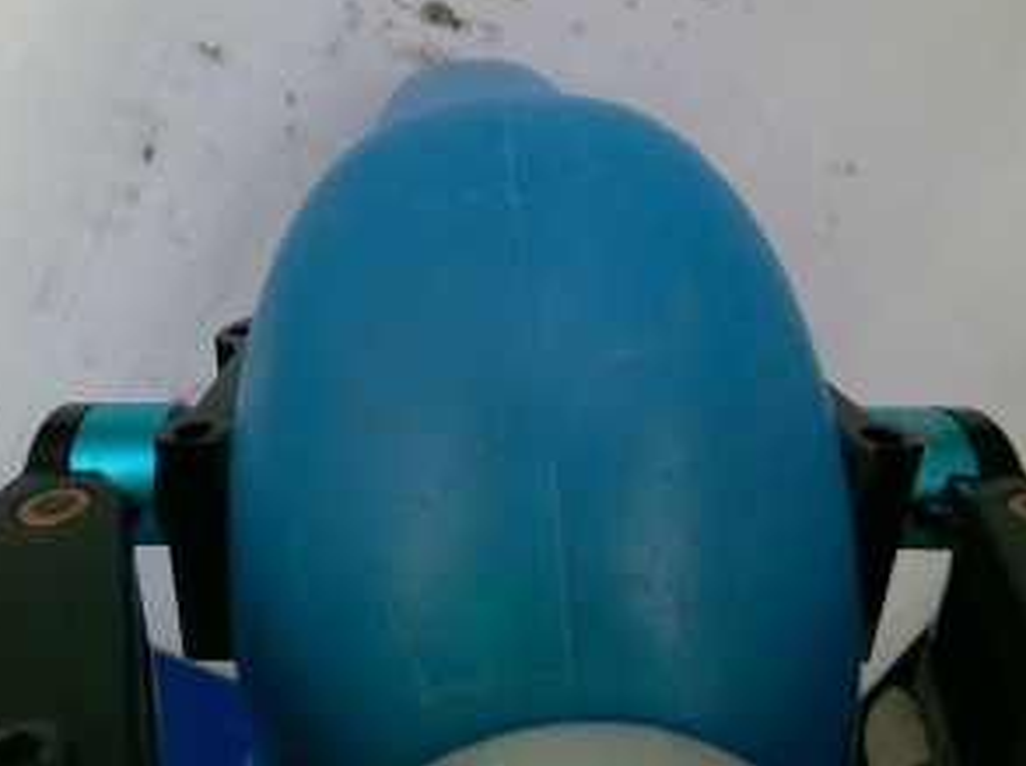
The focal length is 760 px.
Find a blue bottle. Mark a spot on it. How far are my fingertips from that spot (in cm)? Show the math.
Where the fingertips would meet: pixel (499, 400), depth ≈ 11.4 cm
Blue bottle: pixel (544, 515), depth ≈ 6.5 cm
Forward = object depth − fingertip depth = 6.5 − 11.4 = -4.9 cm
Right of the fingertips ≈ 0.0 cm
Down from the fingertips ≈ 0.7 cm
Straight-line distance = √(forward² + right² + down²) = √((-4.9)² + 0.0² + 0.7²) = 4.9 cm
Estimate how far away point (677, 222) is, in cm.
7.8
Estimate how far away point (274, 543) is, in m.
0.07
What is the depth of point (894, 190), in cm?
21.1
